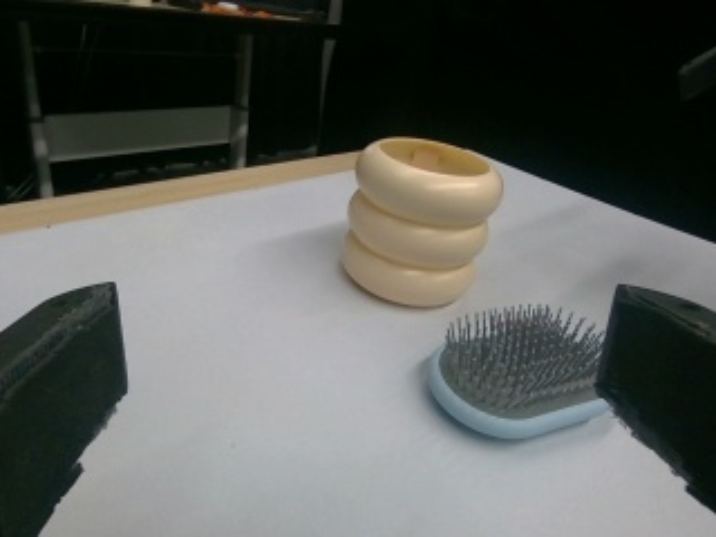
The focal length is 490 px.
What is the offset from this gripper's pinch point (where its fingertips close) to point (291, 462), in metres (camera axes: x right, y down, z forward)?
(-0.031, 0.083, 0.110)

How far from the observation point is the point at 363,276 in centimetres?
34.9

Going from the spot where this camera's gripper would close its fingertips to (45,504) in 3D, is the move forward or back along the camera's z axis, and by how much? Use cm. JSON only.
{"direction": "back", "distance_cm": 5.3}

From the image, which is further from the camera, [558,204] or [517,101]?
[517,101]

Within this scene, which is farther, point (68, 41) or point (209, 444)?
point (68, 41)

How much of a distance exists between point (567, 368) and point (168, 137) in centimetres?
170.2

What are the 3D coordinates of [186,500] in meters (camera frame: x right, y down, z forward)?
(-0.072, 0.097, 0.197)

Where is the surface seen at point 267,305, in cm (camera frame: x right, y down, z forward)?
(-6.1, 2.5, 32.4)

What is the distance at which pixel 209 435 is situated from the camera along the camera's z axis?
227mm

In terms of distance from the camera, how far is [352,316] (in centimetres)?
33.1

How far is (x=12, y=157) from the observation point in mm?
1431

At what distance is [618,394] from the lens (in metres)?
0.091

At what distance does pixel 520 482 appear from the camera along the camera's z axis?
0.796 feet

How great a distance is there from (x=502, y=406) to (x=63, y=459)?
0.225 m

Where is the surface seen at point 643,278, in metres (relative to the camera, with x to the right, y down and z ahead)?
(0.265, 0.009, 0.475)

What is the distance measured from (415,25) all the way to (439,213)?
1339 millimetres

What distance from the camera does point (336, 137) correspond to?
179.9 cm

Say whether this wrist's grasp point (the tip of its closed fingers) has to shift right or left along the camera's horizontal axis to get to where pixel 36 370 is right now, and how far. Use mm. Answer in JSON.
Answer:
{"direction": "left", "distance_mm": 41}

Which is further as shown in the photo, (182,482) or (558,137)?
(558,137)

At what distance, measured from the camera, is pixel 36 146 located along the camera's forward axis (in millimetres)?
1355

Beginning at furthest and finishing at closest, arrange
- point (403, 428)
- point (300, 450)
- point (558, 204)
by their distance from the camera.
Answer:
point (558, 204), point (403, 428), point (300, 450)

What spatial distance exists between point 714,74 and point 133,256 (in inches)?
17.34

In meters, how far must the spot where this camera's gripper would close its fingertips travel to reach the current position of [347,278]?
0.259

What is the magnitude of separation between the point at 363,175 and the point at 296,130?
7.596 feet

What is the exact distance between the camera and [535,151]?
1.245 meters

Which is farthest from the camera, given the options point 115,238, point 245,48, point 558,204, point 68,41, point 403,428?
point 245,48

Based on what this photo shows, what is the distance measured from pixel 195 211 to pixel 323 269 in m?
0.134
